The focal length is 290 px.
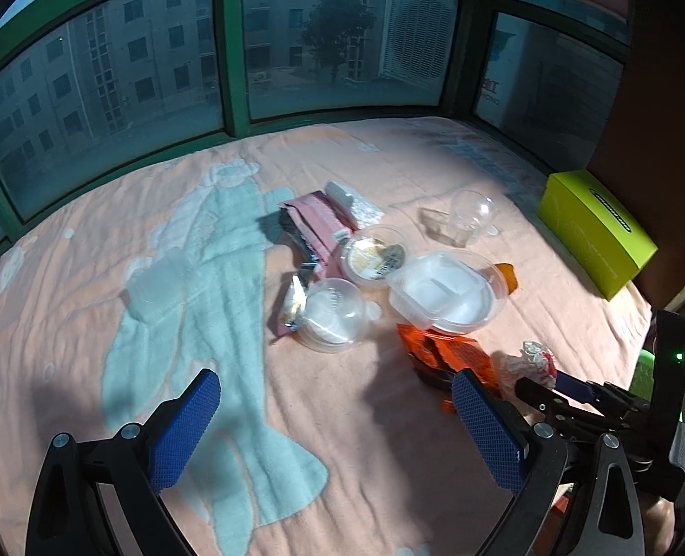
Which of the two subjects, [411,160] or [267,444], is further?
[411,160]

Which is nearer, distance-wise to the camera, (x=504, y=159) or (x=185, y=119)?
(x=185, y=119)

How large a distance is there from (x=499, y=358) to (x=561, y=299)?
153 mm

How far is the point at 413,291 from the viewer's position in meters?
0.258

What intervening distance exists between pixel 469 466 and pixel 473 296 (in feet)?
0.525

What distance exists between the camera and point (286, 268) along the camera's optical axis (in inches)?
11.69

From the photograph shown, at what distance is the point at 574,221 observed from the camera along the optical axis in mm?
333

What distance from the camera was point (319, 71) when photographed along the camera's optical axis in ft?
1.692

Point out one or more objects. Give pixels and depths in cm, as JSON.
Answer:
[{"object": "worktop", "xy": [381, 463], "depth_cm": 18.2}]

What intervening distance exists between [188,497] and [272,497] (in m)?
0.070

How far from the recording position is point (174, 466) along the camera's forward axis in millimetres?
63

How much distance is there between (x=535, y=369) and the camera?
18.8cm

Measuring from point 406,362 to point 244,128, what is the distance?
0.541 m

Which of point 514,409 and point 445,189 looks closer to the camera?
point 514,409

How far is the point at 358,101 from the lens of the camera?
61.9 centimetres

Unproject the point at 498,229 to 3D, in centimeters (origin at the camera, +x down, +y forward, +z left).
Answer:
(-7.4, 37.1, -22.9)

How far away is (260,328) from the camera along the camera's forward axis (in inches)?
9.93

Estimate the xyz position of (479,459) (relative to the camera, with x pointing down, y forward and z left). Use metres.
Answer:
(0.148, 0.181, -0.115)
